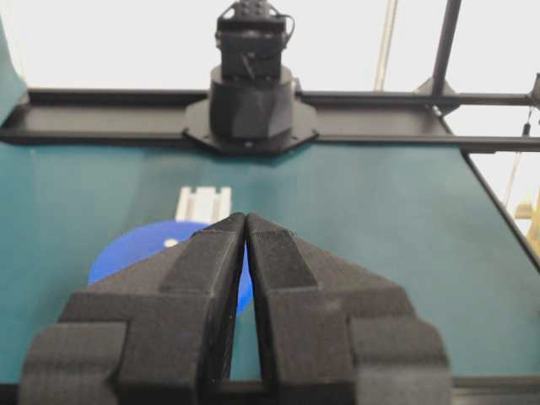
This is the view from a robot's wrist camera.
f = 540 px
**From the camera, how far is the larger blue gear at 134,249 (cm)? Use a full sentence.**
The z-distance from the camera to the larger blue gear at 134,249 is 52.2 cm.

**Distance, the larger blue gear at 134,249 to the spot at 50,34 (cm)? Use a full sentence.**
Measured point to point, the larger blue gear at 134,249 and the spot at 50,34 are 76.2 cm apart.

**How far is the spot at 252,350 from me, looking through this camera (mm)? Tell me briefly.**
The spot at 252,350 is at a depth of 483 mm.

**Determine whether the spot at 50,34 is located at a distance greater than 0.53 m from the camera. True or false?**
True

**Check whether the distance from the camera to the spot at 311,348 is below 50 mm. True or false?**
False

